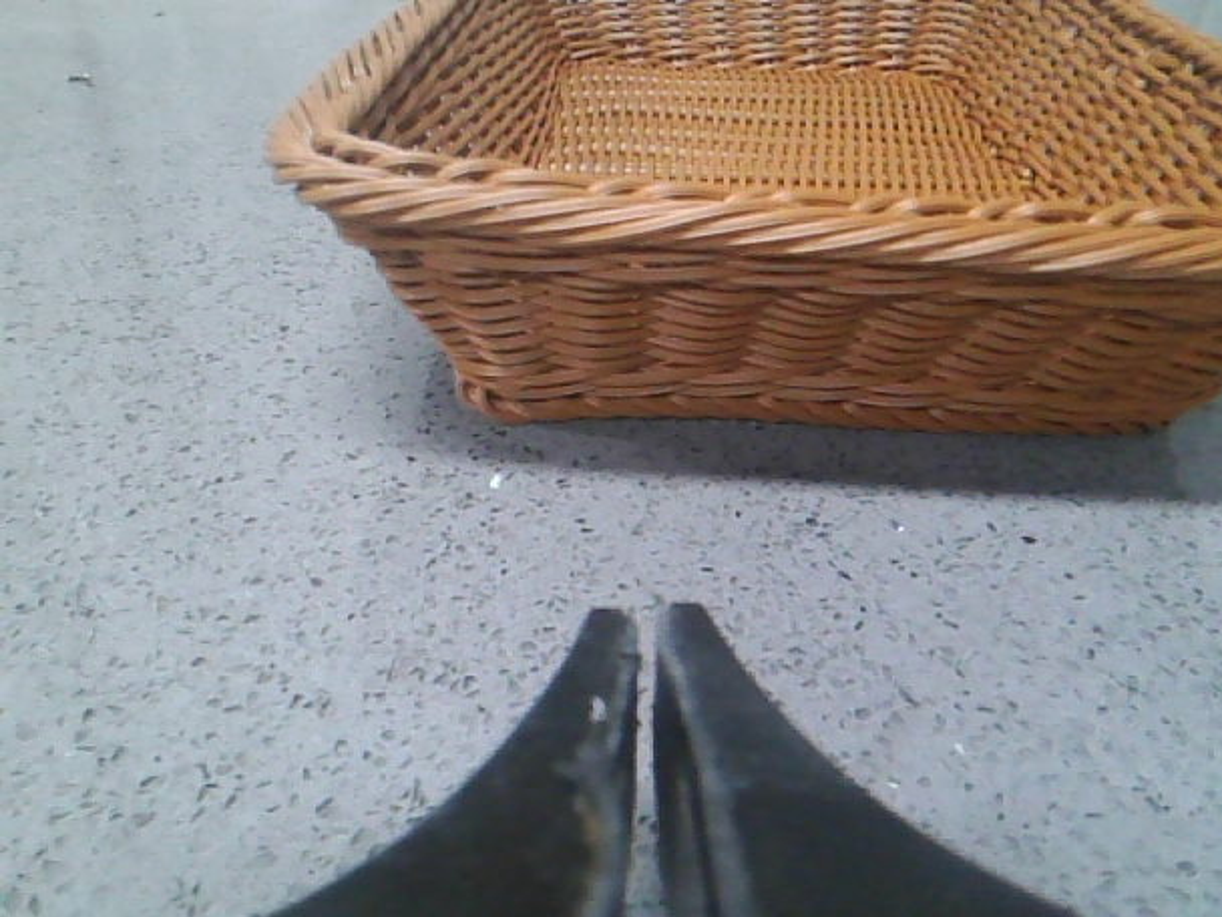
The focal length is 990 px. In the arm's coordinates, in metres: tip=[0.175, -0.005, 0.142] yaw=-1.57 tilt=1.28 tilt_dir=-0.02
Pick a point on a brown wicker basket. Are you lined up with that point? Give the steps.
Brown wicker basket: pixel (804, 264)
Where the gripper would land, going straight down: (614, 910)
Offset right in the image ≈ 0.029 m
Offset up in the image ≈ 0.094 m
Image right, in the arm's axes = (cos(yaw), sin(yaw)) = (cos(-1.57), sin(-1.57)) = (0.001, -1.000)
Image up, in the arm's axes = (-sin(yaw), cos(yaw)) = (1.000, 0.001)
Move = offset right · image right + offset up · image up = 0.029 · (0.001, -1.000) + 0.094 · (1.000, 0.001) = (0.094, -0.029) m
New position = tip + move = (0.175, -0.005) + (0.094, -0.029) = (0.269, -0.034) m
Distance to move = √(0.094² + (-0.029)²) = 0.098 m
Lined up (within 0.02 m)? 0.098 ≥ 0.02, so no
